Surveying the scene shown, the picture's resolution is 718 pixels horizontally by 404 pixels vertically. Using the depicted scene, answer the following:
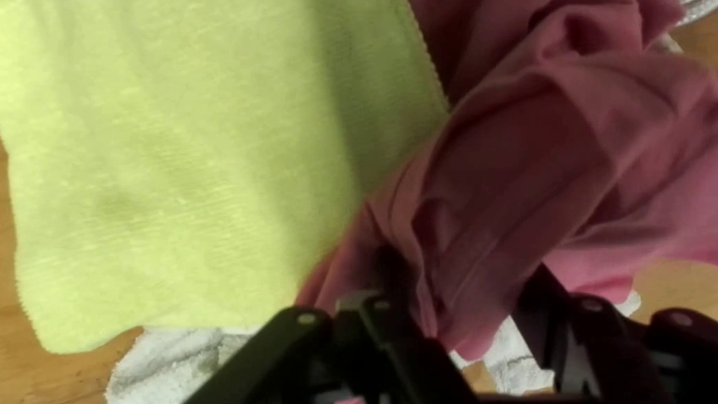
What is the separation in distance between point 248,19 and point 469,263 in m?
0.109

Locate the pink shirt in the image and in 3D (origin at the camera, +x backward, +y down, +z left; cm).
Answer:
(544,146), at (-14.2, -1.5, -5.2)

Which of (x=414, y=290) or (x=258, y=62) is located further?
(x=258, y=62)

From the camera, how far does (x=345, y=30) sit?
17.0 centimetres

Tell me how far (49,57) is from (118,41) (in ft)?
0.097

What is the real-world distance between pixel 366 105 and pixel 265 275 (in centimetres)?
7.2

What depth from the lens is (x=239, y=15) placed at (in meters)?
0.173

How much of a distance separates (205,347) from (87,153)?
0.105 meters

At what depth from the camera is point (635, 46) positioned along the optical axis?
0.157 m

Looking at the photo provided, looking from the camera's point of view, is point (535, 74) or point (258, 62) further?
point (258, 62)

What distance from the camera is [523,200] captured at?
5.57 inches

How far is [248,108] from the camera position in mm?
179

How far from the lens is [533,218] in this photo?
14.1 centimetres

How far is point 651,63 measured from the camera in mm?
139

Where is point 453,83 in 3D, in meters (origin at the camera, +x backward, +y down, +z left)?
(-0.176, -0.041, -0.032)

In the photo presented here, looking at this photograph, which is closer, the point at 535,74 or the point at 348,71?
the point at 535,74

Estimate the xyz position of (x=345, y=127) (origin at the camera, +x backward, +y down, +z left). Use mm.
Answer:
(-176, -26, 5)

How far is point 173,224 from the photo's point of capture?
185mm
